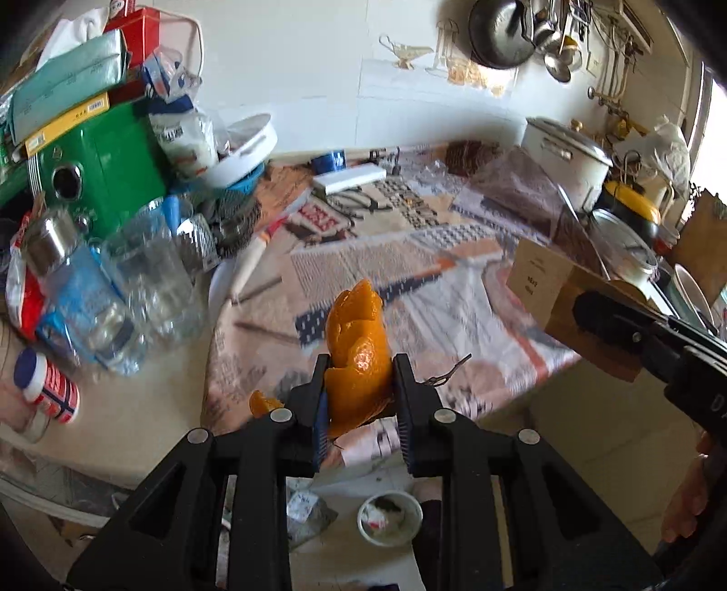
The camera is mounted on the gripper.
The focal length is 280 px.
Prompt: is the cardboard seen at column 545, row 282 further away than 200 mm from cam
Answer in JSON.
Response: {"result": false}

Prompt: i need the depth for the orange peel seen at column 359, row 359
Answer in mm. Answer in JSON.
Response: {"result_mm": 96}

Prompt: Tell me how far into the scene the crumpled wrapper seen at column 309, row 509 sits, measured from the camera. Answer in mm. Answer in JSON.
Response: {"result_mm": 633}

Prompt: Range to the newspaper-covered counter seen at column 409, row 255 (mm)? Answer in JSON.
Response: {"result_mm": 373}

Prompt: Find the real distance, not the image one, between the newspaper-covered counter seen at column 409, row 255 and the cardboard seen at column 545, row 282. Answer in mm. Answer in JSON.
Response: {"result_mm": 257}

